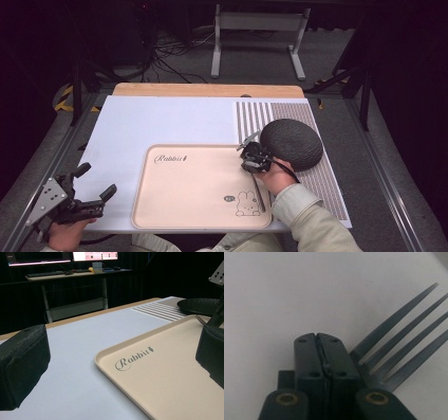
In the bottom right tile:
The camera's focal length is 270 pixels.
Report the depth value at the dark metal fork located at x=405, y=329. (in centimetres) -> ~12.3 centimetres
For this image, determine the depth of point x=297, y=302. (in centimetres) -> ~11.5 centimetres
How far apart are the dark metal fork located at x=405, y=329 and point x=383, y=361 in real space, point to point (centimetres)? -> ~1.9 centimetres
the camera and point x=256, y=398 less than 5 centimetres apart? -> No
